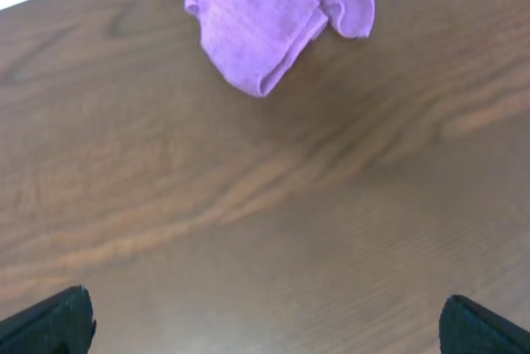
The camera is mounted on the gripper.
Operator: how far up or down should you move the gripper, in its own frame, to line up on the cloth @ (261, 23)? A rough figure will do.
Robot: up 0.07m
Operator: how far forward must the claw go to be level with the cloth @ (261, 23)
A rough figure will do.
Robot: about 0.31m
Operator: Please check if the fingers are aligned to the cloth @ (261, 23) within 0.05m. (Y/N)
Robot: N
